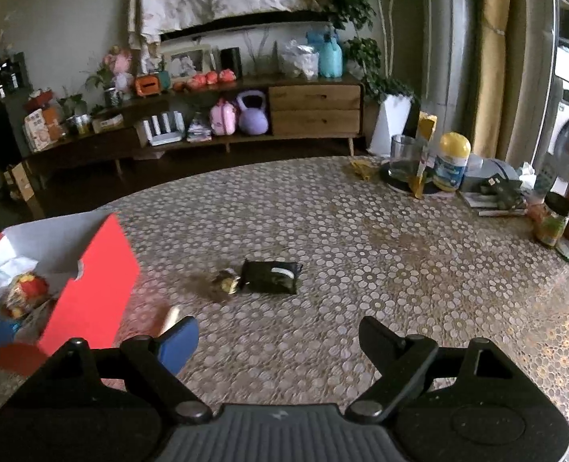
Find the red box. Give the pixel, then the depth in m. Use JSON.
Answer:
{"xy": [94, 287], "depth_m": 0.292}

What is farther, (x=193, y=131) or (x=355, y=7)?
(x=193, y=131)

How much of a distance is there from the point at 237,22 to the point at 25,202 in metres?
2.130

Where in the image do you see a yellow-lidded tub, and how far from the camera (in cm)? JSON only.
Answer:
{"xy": [452, 162], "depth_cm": 47.9}

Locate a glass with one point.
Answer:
(404, 156)

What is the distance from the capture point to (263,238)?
0.451 m

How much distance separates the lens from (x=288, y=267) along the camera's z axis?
367 mm

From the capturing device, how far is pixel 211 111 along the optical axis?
160.1 centimetres

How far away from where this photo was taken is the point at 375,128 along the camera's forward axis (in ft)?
5.327

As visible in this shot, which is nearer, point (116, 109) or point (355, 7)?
point (355, 7)

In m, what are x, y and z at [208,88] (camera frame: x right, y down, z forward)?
(-0.429, -0.819, 1.538)

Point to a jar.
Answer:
(553, 220)

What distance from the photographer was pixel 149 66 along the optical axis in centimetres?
156.2

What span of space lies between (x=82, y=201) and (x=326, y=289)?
1.886 metres

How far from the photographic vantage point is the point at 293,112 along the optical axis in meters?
1.570

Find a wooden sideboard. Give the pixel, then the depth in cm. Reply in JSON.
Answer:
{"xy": [314, 107], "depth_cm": 154.3}

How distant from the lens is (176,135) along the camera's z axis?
1.772 m

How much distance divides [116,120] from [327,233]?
1.828 metres

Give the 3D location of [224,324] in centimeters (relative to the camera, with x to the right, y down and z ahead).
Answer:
(-7.0, 10.8, 33.1)

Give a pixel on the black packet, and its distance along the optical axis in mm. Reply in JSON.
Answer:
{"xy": [270, 275], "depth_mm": 355}

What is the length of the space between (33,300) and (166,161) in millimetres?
1731

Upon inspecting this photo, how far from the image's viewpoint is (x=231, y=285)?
349mm

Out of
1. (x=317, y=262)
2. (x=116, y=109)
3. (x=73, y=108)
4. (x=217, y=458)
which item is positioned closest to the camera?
(x=217, y=458)
